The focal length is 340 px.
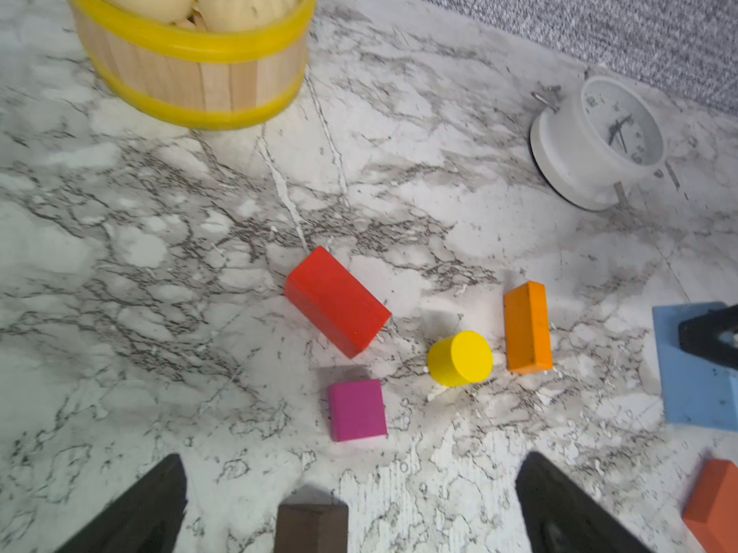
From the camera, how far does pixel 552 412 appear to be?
0.25m

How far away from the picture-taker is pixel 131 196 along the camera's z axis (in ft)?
0.69

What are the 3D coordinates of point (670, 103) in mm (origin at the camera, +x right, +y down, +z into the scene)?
(409, -222, 490)

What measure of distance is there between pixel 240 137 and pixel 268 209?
0.199ft

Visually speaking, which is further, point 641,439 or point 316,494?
point 641,439

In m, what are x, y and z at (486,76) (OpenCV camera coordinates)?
(0.127, -0.203, 0.378)

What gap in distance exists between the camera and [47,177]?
0.20 metres

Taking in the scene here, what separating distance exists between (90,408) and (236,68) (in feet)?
0.66

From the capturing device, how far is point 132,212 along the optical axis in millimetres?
206

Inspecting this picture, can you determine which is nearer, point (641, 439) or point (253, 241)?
point (253, 241)

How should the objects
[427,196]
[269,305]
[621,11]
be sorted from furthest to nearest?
[621,11], [427,196], [269,305]

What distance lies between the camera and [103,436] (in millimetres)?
162

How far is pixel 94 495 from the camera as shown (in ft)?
0.50

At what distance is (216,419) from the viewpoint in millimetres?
181

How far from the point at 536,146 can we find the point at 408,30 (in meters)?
0.17

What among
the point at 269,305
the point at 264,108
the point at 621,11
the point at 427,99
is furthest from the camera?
the point at 621,11

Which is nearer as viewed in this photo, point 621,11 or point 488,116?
point 488,116

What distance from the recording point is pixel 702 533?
0.813 ft

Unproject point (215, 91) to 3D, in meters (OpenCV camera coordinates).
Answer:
(-0.102, -0.114, 0.220)

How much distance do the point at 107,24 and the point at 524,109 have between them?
370mm

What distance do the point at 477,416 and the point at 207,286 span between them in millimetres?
193

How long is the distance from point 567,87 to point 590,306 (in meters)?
0.27

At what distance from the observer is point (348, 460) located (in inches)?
7.73
